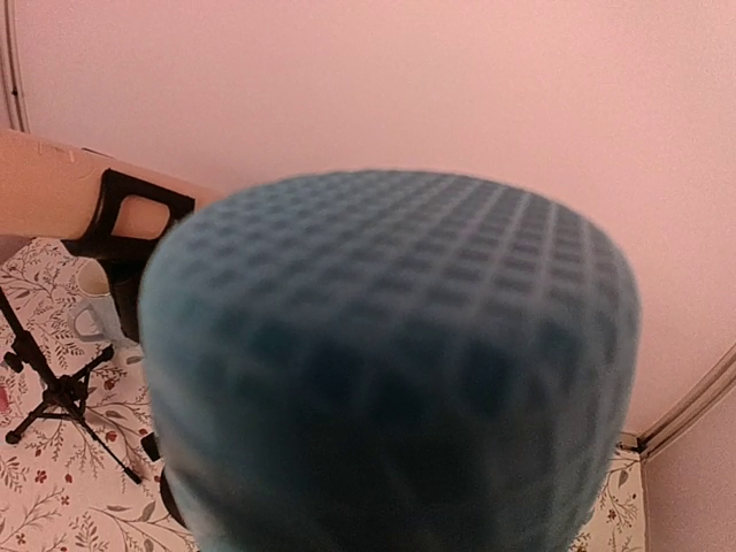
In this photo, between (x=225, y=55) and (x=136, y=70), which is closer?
(x=225, y=55)

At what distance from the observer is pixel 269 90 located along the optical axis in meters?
0.358

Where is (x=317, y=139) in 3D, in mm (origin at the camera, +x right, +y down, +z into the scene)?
(-51, -134, 377)

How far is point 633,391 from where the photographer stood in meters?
0.434

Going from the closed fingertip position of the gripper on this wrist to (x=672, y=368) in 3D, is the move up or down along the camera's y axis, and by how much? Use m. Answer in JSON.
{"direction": "down", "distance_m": 0.071}

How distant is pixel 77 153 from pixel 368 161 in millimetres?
297

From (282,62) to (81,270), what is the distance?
0.340 metres

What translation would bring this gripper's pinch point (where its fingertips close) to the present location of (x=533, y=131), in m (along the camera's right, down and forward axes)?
(0.142, -0.176, 0.215)

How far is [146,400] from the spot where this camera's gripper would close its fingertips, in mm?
419

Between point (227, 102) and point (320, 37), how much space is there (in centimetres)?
13.1

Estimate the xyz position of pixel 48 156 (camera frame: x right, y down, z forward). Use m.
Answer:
(-0.102, -0.037, 0.092)

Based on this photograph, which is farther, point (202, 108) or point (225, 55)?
point (202, 108)

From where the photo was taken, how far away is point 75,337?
0.439 m

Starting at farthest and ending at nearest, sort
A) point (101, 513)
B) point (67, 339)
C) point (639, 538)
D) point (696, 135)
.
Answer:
point (67, 339) → point (639, 538) → point (101, 513) → point (696, 135)

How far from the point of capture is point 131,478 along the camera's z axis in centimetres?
32.3

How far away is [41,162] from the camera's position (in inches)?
3.52

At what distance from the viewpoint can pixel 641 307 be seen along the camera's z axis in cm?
36.6

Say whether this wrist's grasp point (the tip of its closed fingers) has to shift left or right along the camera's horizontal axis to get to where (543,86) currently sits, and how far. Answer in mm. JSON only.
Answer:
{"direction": "right", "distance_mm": 145}

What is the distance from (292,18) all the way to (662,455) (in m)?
0.747

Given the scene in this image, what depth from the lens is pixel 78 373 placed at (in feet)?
1.149

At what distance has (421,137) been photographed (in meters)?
0.345

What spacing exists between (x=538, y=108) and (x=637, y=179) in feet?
0.379

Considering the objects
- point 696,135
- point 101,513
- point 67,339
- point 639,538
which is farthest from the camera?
point 67,339

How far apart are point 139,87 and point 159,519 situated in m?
0.495

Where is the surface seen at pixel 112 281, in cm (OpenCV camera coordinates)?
(-11.1, 0.3, 14.5)

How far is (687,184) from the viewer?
0.912ft

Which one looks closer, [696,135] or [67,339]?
[696,135]
